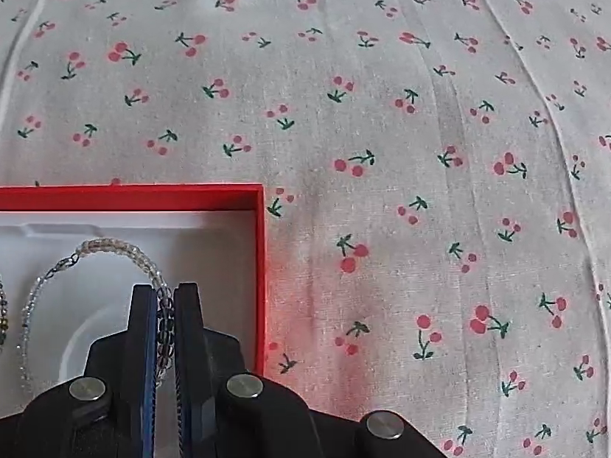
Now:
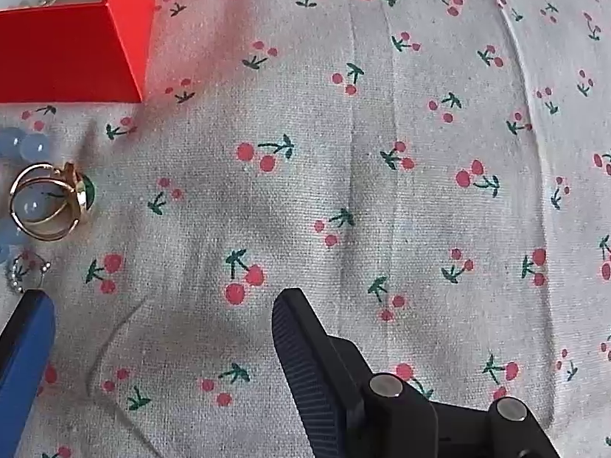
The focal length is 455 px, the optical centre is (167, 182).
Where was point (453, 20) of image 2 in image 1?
[556, 335]
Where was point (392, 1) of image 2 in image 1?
[504, 329]
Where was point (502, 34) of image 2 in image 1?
[596, 336]
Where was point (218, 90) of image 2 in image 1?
out of view
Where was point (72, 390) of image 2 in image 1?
out of view
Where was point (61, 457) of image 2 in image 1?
out of view
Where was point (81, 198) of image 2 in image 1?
out of view
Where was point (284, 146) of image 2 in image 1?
out of view
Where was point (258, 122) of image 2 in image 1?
out of view
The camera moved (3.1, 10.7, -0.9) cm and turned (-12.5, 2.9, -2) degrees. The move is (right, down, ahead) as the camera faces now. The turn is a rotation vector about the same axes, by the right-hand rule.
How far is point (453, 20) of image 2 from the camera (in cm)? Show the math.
Same point in image 1: (556, 335)
Lens distortion: too large to triangulate
Depth by eye ≈ 15.4 cm
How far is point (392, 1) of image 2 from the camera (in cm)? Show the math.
Same point in image 1: (504, 329)
Lens distortion: too large to triangulate
Depth by eye ≈ 16.2 cm
